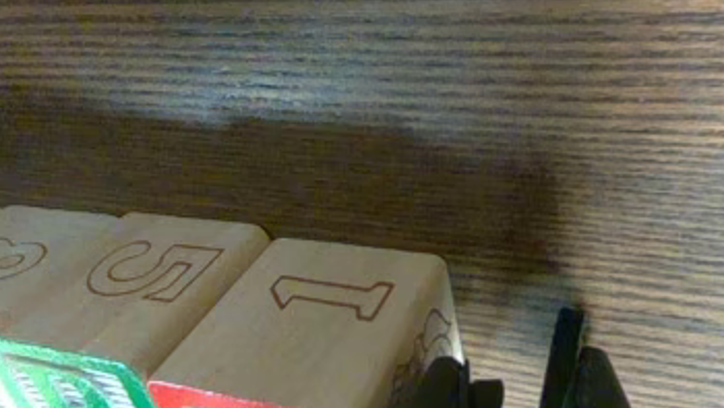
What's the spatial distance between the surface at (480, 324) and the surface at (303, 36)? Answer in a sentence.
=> The distance separating the surface at (480, 324) and the surface at (303, 36) is roughly 5.1 centimeters.
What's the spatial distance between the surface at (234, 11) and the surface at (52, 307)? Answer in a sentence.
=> The distance separating the surface at (234, 11) and the surface at (52, 307) is roughly 5.0 centimeters.
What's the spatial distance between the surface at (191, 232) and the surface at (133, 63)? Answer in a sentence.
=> The distance separating the surface at (191, 232) and the surface at (133, 63) is roughly 2.8 centimeters.
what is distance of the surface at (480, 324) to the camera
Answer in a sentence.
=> Along the camera's viewing axis, the surface at (480, 324) is 10.5 centimeters out.
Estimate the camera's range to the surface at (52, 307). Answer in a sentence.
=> The depth at the surface at (52, 307) is 10.6 centimeters.
